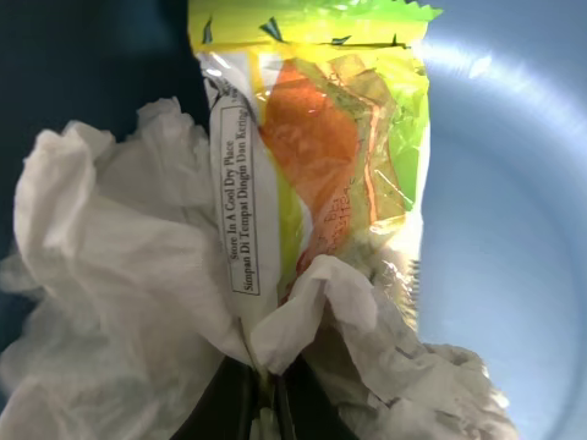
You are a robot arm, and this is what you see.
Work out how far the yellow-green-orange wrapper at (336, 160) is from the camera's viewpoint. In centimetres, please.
8.8 cm

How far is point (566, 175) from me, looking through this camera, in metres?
0.105 m

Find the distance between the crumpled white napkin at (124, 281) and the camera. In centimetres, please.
8.7 cm

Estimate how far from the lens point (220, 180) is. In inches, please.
3.4 in

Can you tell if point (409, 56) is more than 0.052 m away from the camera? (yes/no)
yes

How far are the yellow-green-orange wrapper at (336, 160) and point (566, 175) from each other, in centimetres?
6.1 cm

